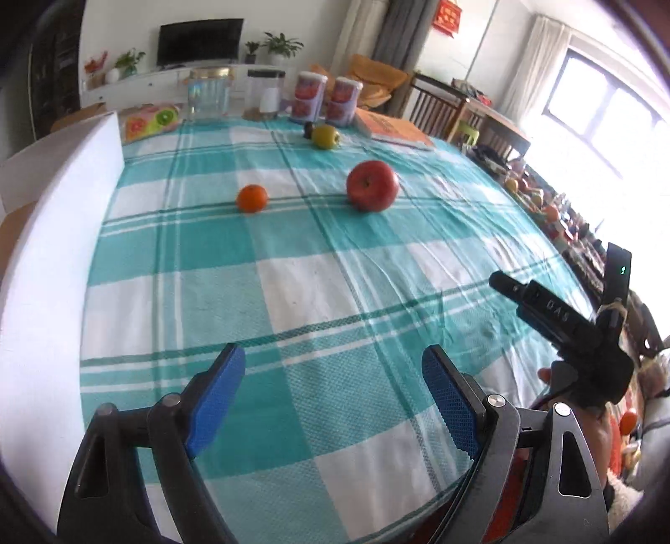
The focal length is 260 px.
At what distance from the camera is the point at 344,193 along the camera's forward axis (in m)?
0.34

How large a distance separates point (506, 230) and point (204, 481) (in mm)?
578

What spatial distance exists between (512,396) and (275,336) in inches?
9.74

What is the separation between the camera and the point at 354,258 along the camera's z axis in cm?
26.7

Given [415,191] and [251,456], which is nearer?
[251,456]

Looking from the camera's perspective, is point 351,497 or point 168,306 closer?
point 351,497

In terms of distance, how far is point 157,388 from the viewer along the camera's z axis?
0.465 ft

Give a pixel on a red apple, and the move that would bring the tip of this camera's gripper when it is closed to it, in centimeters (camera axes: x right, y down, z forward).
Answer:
[372, 185], offset (4.8, -14.3, 16.1)

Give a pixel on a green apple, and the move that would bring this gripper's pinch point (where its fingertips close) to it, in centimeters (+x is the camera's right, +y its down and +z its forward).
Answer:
[325, 136], offset (-1.0, -27.8, 27.1)

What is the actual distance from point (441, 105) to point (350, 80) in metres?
1.81

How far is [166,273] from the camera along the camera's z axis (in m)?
0.20

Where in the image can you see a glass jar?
(208, 94)

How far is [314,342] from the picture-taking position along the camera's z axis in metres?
0.20

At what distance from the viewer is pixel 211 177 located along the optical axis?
30.4 cm

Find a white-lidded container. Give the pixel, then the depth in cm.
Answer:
(266, 94), 42.4 cm

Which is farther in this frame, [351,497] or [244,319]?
[244,319]

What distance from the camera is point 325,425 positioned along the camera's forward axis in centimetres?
15.9

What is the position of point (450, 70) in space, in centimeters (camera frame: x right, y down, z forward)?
(123.5, -213.9, 182.5)

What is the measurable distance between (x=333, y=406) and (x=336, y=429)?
0.057 feet

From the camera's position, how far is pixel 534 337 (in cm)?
26.4

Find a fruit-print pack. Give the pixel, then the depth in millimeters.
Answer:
[152, 120], 334 millimeters

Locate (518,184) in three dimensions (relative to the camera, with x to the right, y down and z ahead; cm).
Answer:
(70.9, -35.1, 75.0)

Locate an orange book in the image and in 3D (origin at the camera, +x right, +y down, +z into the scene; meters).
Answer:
(392,128), at (0.150, -0.370, 0.555)
